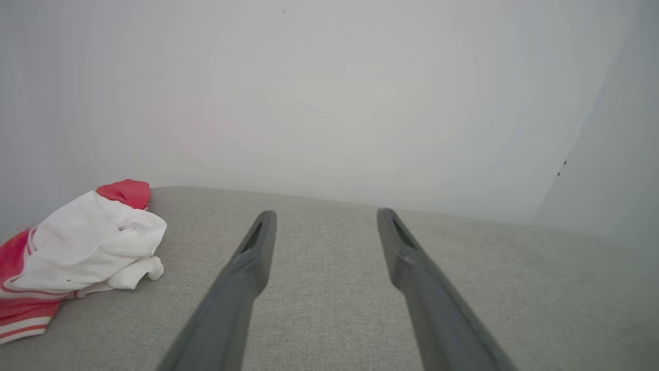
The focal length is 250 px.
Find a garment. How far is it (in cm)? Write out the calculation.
Position in the image: (77, 252)
Edge pixels: (50, 215), (88, 294)
Span in the image = √((88 - 50)² + (294 - 215)²) = 88 px
Actual span ≈ 8.7 cm
Depth = focal length · actual span / span in the image = 250 · 8.7 / 88 = 24.7 cm
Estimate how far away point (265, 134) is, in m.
0.590
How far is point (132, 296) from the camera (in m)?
0.251
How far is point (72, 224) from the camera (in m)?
0.242
